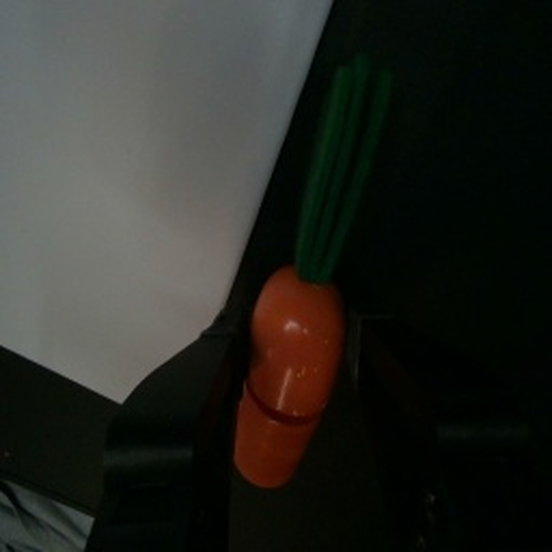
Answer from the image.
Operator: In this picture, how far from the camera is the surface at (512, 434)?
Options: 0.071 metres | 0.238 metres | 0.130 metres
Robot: 0.071 metres
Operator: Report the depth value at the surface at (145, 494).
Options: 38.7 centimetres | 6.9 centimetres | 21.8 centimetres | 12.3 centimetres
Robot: 6.9 centimetres
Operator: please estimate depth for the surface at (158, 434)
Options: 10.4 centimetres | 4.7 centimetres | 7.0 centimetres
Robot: 7.0 centimetres
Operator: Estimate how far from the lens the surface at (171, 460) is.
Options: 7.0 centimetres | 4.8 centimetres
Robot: 7.0 centimetres
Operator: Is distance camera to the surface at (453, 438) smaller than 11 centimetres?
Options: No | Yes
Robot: Yes
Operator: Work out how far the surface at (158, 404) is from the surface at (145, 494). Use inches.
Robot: 0.6 inches
